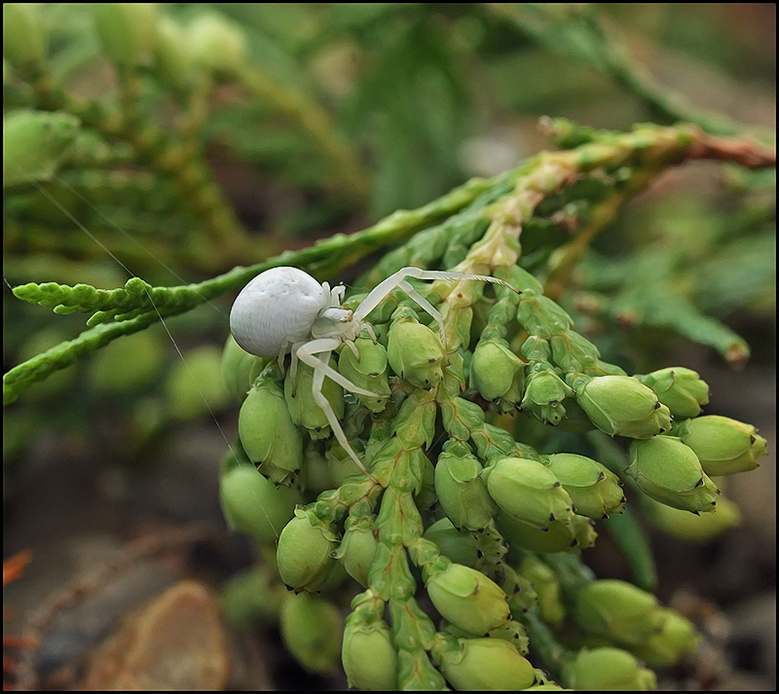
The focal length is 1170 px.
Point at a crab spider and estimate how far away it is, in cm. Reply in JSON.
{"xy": [319, 323], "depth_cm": 9.1}
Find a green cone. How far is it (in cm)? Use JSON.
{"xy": [270, 432], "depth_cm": 8.3}
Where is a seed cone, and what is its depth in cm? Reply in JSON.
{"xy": [621, 406], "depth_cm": 7.9}
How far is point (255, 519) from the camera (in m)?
0.088
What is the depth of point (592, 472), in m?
0.079
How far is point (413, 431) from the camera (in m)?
0.084
